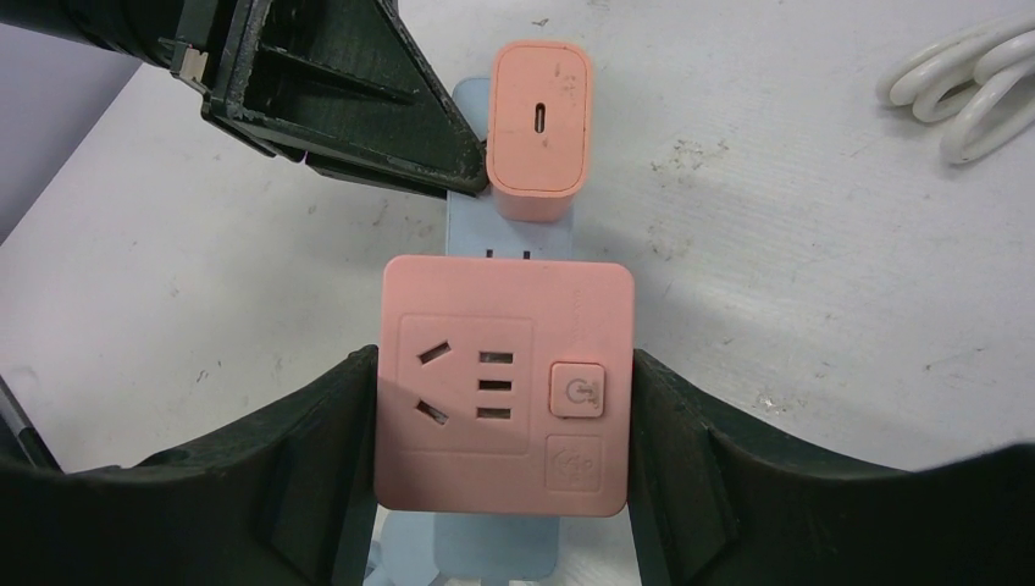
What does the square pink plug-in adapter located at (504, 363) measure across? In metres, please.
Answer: 0.056m.
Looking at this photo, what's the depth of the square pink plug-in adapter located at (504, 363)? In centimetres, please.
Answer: 11.9cm.
